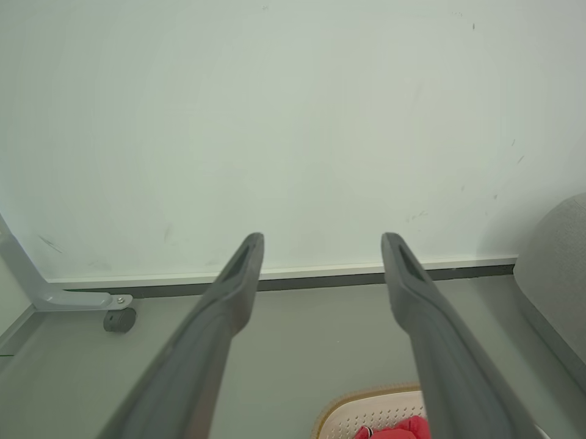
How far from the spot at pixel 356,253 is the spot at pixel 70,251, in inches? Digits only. 26.6
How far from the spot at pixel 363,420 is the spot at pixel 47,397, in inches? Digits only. 23.7
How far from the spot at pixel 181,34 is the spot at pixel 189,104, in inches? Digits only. 4.3
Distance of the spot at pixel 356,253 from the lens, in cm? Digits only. 72.3
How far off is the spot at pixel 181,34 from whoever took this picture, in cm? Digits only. 49.9
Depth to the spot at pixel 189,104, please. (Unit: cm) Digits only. 55.3
